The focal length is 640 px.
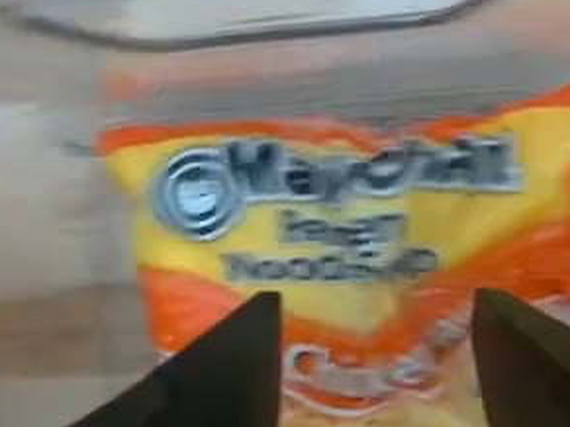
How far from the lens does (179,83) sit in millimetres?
187

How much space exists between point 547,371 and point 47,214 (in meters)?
0.160

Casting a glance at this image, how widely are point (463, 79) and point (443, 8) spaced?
2.0cm

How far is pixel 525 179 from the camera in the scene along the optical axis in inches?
5.30

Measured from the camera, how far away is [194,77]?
18.6cm

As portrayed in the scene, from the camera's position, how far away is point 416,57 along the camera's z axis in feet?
0.581

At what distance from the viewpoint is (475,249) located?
0.451 ft

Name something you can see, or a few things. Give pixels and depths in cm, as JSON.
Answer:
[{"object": "noodle pack", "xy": [373, 273], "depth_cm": 14.1}]

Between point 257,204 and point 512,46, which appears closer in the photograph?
point 257,204

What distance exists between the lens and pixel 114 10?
18.8 centimetres

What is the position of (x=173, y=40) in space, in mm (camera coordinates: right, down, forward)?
(-32, -50, 186)

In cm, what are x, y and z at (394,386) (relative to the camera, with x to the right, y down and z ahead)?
(2.6, 4.0, 14.6)

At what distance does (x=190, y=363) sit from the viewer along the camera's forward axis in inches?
3.03

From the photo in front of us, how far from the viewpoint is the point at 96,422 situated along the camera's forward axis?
2.53 inches

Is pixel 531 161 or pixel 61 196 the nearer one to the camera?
pixel 531 161

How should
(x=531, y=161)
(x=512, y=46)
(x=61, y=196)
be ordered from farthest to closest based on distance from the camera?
(x=61, y=196)
(x=512, y=46)
(x=531, y=161)

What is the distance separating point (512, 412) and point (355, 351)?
2.36 inches

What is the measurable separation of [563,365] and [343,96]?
0.120 meters
